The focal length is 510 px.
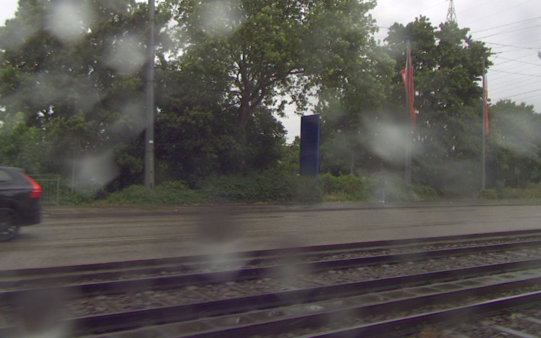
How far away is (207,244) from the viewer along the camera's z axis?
10680 millimetres

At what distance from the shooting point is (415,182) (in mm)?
42109

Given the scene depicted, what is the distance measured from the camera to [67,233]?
1151cm

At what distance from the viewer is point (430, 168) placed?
137 feet

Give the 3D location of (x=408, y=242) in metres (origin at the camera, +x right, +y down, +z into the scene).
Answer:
(2.96, 1.55, 11.71)

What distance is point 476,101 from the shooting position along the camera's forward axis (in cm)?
4636

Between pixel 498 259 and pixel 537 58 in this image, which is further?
pixel 537 58

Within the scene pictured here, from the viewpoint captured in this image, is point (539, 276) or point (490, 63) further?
point (490, 63)

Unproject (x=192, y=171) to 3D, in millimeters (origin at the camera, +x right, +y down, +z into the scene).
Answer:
(-4071, 118, 26259)

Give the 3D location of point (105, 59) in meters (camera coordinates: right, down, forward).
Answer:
(-7.56, -4.83, 22.81)

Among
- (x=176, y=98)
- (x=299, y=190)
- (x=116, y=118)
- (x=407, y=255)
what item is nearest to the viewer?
(x=407, y=255)

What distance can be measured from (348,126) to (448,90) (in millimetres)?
8183

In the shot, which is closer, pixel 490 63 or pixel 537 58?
pixel 537 58

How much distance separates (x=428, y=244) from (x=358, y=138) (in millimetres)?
28864

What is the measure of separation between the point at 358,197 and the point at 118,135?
46.7 ft

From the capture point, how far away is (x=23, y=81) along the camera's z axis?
69.0 ft

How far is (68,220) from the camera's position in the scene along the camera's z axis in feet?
37.6

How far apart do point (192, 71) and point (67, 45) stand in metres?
7.01

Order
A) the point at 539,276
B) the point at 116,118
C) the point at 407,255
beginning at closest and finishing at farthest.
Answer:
the point at 539,276 → the point at 407,255 → the point at 116,118

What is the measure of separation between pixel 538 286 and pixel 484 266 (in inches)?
45.4

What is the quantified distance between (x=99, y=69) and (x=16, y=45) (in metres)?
4.17

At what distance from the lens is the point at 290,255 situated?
31.3 ft

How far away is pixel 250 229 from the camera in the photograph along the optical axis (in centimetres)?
1399
